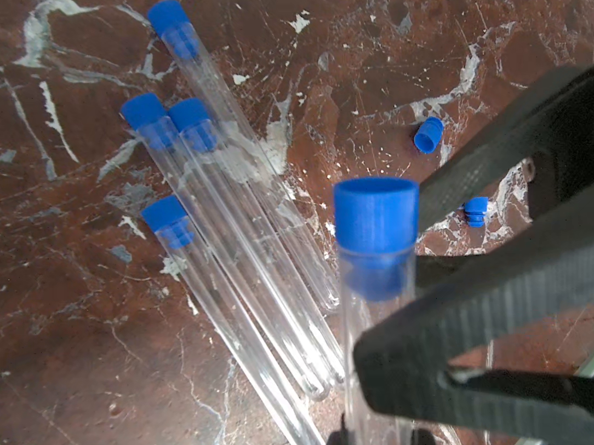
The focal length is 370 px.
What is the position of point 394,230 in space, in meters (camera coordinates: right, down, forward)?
(0.017, 0.001, 0.061)

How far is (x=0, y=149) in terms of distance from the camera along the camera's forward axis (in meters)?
0.176

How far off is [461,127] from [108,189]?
21.8 cm

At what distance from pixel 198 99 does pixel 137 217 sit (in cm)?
5.7

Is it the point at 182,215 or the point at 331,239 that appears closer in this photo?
the point at 182,215

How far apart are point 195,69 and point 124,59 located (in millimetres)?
29

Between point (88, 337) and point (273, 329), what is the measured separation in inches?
3.03

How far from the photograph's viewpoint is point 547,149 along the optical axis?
0.086m

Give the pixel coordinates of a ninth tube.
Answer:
(371, 313)

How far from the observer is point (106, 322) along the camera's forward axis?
17.9 cm

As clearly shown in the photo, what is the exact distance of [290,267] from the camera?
0.204 metres

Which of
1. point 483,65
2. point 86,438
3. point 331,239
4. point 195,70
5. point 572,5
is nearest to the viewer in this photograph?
point 86,438

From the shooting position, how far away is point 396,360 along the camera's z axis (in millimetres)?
59

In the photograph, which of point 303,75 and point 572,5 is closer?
point 303,75

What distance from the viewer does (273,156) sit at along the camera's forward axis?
0.688 ft

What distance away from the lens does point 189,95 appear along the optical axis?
200mm

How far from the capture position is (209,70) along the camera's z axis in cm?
19.8

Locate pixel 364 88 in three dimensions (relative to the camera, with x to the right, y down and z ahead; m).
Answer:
(0.044, -0.078, 0.231)
